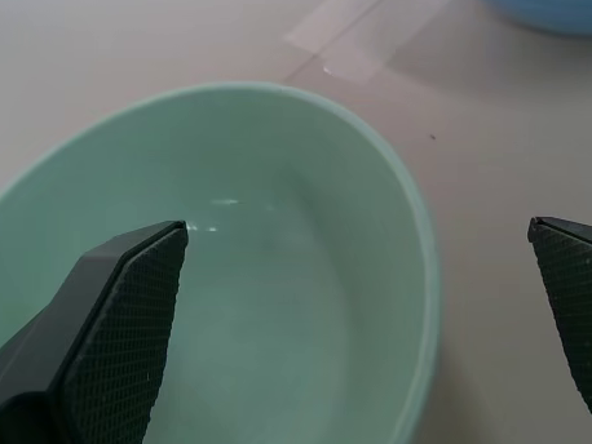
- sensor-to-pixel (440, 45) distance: 211 mm
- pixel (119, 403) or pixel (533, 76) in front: Pixel (119, 403)
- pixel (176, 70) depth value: 260 mm
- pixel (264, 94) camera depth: 145 mm
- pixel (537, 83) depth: 183 mm
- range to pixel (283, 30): 251 mm
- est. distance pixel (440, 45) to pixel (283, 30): 81 mm
